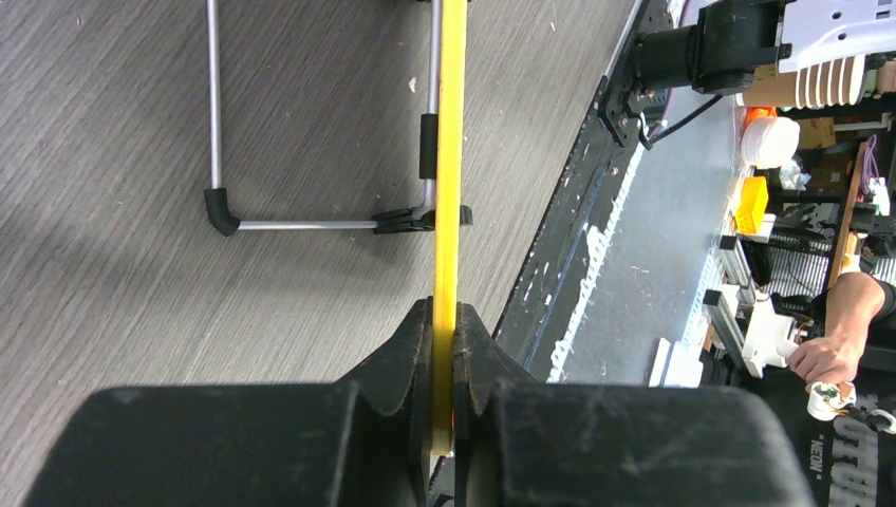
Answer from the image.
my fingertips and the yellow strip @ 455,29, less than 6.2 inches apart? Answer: yes
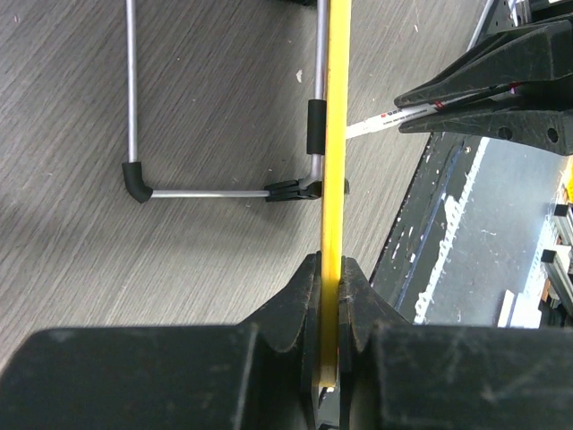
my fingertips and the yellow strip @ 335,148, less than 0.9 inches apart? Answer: no
